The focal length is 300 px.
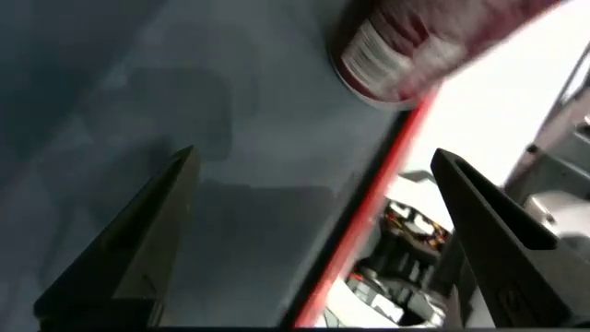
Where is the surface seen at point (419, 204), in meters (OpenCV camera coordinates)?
(0.396, 0.102, 0.953)

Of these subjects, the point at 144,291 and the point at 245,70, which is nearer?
the point at 144,291

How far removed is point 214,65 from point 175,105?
2.9 cm

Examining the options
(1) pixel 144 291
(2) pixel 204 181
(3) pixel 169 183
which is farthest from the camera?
(2) pixel 204 181

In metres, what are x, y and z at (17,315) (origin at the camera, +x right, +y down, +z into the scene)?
(-0.122, 0.063, 0.134)

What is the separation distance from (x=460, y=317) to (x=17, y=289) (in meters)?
0.339

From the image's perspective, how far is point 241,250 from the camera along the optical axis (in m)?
0.149

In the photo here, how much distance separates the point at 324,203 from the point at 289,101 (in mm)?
57

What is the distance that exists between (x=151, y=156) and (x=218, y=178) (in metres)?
0.035

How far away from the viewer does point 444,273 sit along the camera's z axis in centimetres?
36.0

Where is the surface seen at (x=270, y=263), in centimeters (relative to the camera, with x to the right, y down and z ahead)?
(-1.2, 4.5, 15.0)

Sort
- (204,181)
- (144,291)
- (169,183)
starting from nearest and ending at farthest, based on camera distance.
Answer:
(144,291), (169,183), (204,181)

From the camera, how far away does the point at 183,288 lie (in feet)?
0.472

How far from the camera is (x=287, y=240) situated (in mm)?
153

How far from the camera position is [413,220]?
0.966m

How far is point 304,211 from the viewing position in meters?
0.156

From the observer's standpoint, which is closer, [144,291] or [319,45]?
[144,291]

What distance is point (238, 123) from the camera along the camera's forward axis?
0.515 ft

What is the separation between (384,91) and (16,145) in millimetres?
180

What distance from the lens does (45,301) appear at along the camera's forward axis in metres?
0.066

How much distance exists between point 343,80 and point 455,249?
31.2cm

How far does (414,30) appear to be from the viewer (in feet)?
0.371

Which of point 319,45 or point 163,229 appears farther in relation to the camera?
point 319,45
